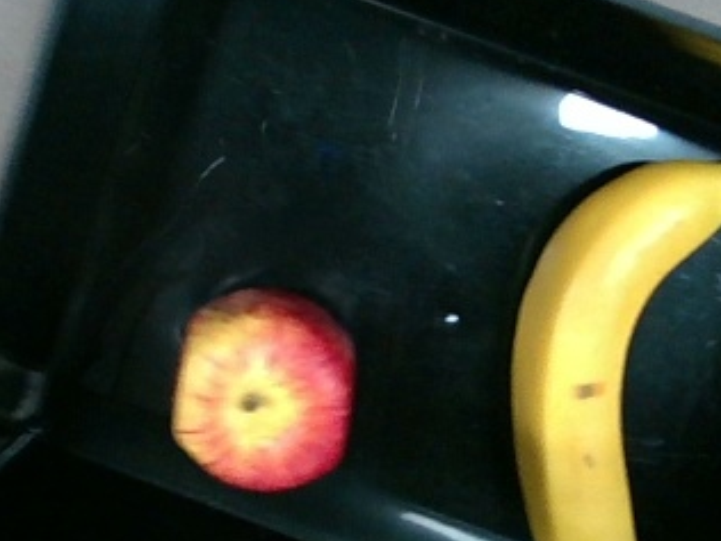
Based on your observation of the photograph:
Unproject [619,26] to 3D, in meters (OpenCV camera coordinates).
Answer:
(0.077, -0.074, 0.277)

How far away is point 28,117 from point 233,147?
0.111 meters

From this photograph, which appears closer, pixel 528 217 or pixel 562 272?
pixel 562 272

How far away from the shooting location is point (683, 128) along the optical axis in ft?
1.168

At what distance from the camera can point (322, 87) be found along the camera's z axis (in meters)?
0.351

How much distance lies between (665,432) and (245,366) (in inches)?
7.14

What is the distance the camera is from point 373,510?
380 millimetres

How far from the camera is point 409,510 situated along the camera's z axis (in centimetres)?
38.0

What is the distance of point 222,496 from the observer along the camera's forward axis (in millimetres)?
379

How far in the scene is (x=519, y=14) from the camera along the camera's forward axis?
304 mm

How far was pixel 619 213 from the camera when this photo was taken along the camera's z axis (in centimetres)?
32.6

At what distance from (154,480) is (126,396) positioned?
39 mm

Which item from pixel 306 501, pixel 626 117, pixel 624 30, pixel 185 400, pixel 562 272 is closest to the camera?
pixel 624 30

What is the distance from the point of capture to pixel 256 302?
0.313 metres

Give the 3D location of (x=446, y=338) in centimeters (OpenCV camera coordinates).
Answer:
(3.4, 2.8, 36.7)

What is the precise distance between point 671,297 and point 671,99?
0.256ft

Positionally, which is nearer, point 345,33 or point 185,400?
point 185,400
